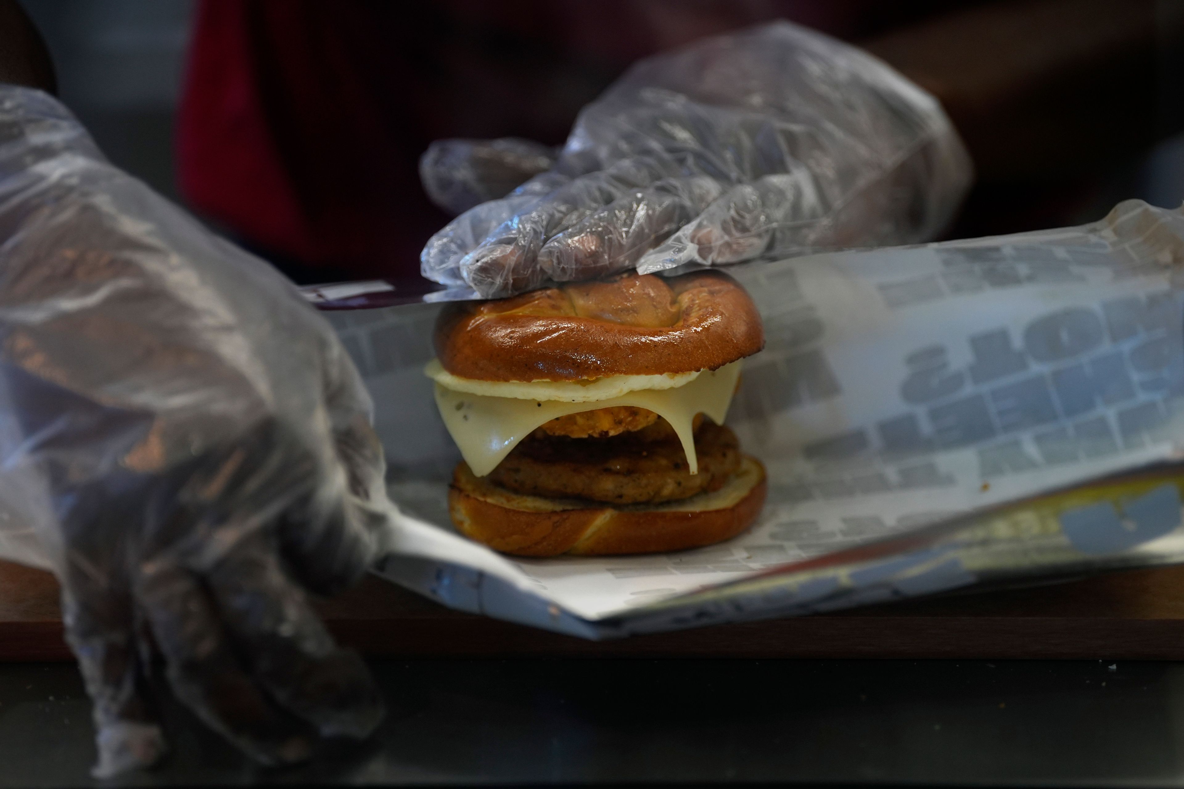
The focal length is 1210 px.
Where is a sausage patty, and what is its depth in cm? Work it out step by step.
Location: (619, 467)
Endpoints: (489, 474), (738, 463)
Apparent span = sqrt((738 - 489)**2 + (474 - 463)**2) = 249 px
Actual span ~ 7.9 cm
Distance from the camera = focal length * actual span / apparent span = 1210 * 7.9 / 249 = 38.4 cm
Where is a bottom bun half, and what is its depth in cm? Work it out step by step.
Location: (603, 522)
Endpoints: (454, 522), (759, 512)
Apparent span = sqrt((759 - 454)**2 + (522 - 512)**2) = 305 px
Actual span ~ 9.5 cm
Distance from the camera = focal length * actual span / apparent span = 1210 * 9.5 / 305 = 37.7 cm
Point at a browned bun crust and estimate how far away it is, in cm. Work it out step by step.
Location: (603, 330)
Endpoints: (435, 342), (759, 316)
Apparent span = sqrt((759 - 435)**2 + (342 - 316)**2) = 325 px
Actual span ~ 9.8 cm
Distance from the camera = focal length * actual span / apparent span = 1210 * 9.8 / 325 = 36.5 cm
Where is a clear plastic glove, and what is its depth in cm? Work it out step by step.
Location: (719, 169)
Endpoints: (430, 240), (941, 117)
Apparent span = sqrt((941 - 430)**2 + (240 - 117)**2) = 526 px
Actual span ~ 20.3 cm
Distance from the camera = focal length * actual span / apparent span = 1210 * 20.3 / 526 = 46.7 cm
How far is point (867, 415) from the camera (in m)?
0.447
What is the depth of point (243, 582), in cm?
28.4
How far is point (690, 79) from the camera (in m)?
0.541
